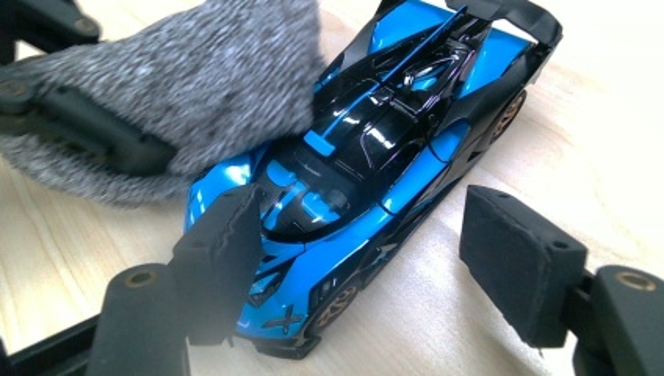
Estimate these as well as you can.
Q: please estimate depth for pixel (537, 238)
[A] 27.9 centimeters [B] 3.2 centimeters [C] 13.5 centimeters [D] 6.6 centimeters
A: [D]
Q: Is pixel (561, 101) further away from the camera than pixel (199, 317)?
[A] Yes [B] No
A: [A]
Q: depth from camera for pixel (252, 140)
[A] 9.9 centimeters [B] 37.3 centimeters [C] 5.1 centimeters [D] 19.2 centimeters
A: [A]
